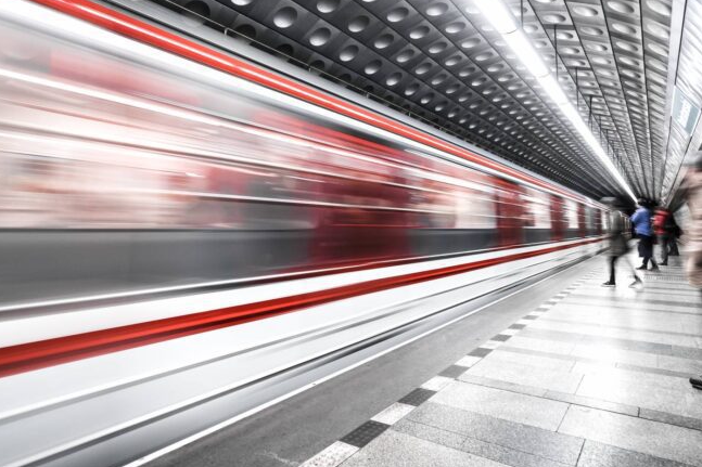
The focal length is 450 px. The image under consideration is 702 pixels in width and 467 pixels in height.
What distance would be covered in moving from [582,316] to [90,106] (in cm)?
651

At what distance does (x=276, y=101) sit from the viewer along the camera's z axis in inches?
138

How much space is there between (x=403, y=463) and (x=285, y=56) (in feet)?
27.1

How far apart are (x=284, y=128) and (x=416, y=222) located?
236 centimetres

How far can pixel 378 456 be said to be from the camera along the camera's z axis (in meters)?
2.73

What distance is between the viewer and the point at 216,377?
10.3ft

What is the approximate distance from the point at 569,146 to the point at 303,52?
16963 millimetres

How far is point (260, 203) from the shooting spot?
3377mm

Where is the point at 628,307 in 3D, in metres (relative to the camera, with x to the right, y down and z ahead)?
(4.45, 1.15, 7.19)

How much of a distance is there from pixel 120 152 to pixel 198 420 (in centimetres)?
178

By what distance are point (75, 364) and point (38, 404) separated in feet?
0.65

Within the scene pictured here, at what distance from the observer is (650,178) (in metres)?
32.3

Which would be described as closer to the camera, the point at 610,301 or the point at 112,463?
the point at 112,463

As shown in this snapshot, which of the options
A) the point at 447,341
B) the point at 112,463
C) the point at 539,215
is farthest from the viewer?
the point at 539,215

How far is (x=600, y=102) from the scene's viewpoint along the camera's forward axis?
15.1m

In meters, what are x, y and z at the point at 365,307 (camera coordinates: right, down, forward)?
(0.16, 0.71, 4.68)

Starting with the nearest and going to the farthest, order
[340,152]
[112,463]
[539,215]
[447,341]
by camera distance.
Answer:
[112,463] → [340,152] → [447,341] → [539,215]

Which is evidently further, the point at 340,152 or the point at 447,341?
the point at 447,341

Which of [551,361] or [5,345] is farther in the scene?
[551,361]

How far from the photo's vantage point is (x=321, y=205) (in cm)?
394

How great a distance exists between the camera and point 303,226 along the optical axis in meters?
3.74

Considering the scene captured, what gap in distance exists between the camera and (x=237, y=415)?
3.36 m

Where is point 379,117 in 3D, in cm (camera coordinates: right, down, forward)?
(32, -127, 478)
